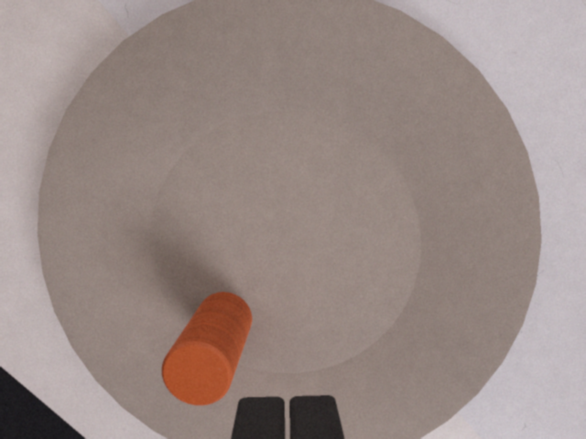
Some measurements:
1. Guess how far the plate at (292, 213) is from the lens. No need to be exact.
21 cm
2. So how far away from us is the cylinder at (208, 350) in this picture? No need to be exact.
16 cm
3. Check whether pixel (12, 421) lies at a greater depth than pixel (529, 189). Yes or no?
Yes
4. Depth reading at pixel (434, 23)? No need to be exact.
19 cm
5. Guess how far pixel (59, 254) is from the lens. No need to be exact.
21 cm
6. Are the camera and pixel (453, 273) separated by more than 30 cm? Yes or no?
No
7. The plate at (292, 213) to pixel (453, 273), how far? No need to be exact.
8 cm
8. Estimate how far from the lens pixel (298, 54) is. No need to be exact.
18 cm
